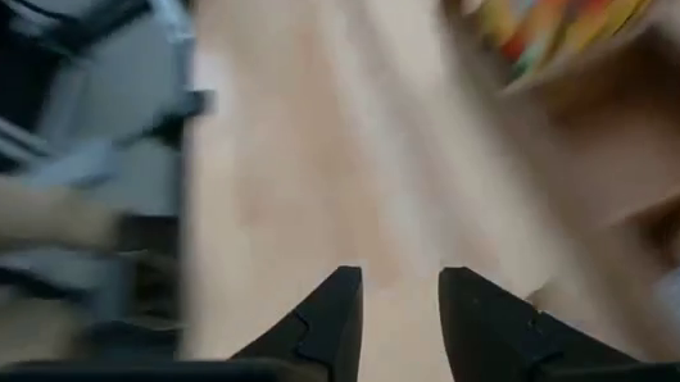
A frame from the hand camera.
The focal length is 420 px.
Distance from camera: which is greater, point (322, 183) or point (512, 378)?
point (322, 183)
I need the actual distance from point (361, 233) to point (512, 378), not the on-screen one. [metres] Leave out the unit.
0.182
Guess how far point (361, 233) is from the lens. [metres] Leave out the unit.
0.244
